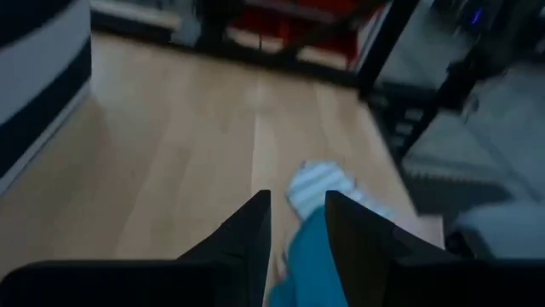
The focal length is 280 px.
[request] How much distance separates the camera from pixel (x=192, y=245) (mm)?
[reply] 285 millimetres
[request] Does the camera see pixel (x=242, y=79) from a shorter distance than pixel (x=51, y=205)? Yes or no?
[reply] No
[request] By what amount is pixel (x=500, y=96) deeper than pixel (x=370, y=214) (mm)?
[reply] 3377 millimetres
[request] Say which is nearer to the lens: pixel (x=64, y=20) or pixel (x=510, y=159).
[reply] Pixel (x=64, y=20)
